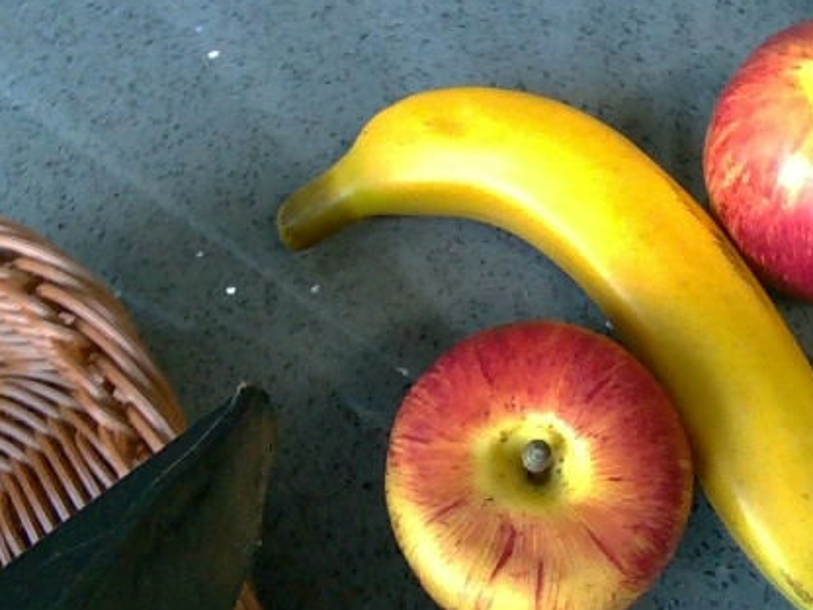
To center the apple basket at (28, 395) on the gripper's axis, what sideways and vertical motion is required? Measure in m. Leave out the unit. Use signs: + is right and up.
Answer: (-0.159, -0.090)
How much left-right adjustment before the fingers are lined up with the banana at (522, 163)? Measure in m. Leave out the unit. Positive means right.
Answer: -0.005
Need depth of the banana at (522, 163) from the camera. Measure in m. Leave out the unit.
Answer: 0.212
